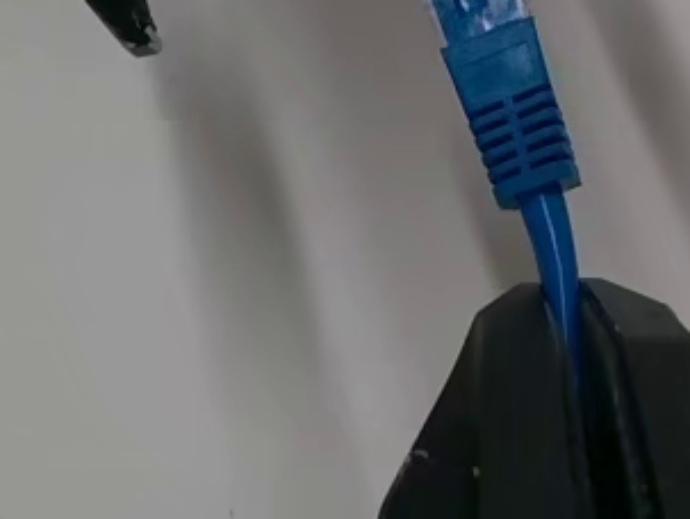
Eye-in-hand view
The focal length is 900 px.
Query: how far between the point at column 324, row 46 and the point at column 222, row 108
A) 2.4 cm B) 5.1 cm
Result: A
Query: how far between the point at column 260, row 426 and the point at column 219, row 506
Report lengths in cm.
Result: 1.4 cm.
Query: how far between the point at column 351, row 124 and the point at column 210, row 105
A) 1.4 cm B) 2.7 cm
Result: B
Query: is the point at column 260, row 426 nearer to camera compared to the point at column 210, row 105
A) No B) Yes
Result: B
